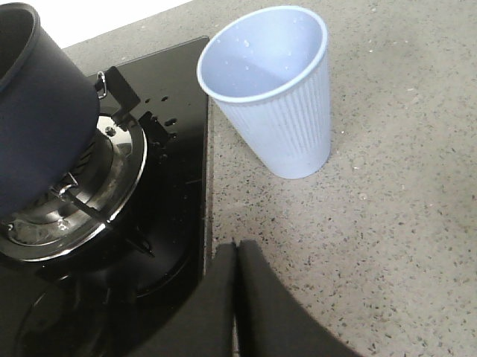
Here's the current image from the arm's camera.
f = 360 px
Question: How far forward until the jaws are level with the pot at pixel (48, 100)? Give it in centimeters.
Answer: 16.3 centimeters from the fingertips.

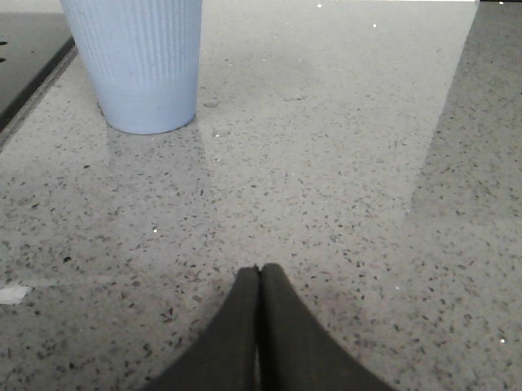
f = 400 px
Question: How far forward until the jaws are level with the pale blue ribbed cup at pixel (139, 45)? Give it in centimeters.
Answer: 11.5 centimeters from the fingertips.

